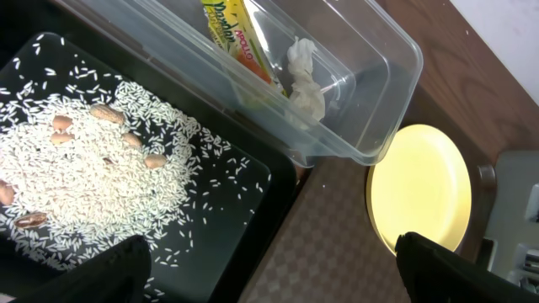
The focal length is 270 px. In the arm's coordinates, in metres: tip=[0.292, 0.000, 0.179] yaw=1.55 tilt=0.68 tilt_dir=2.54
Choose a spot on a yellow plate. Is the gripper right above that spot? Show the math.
Yellow plate: at (418, 181)
Where the gripper would land: (191, 203)
Gap right in the picture ≈ 0.304 m
Gap up in the picture ≈ 0.022 m
Picture right, in the arm's axes = (cos(yaw), sin(yaw)) = (cos(1.55), sin(1.55)) = (0.021, 1.000)
Picture up, in the arm's axes = (-sin(yaw), cos(yaw)) = (-1.000, 0.021)
Move = gap right × picture right + gap up × picture up = 0.304 × (0.021, 1.000) + 0.022 × (-1.000, 0.021) = (-0.016, 0.304) m
Goal = tip + move = (0.292, 0.000) + (-0.016, 0.304) = (0.276, 0.304) m
Distance to move = √((-0.016)² + 0.304²) = 0.304 m
Lined up (within 0.02 m)? 0.304 ≥ 0.02, so no
